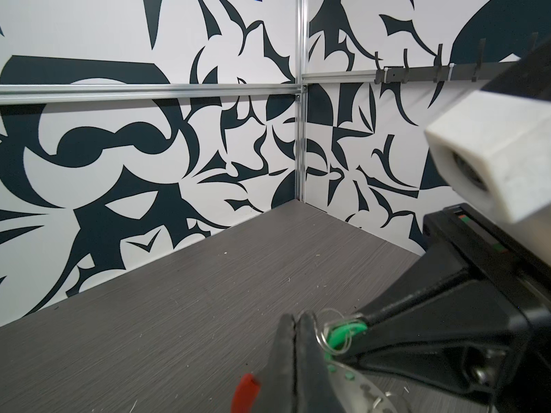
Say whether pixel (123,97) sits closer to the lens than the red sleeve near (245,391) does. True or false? false
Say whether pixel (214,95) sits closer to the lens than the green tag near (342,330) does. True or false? false
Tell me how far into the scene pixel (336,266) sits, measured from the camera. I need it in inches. 24.2 in
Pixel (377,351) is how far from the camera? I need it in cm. 11.2 cm
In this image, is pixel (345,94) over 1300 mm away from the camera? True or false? false
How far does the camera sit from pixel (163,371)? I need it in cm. 41.8 cm
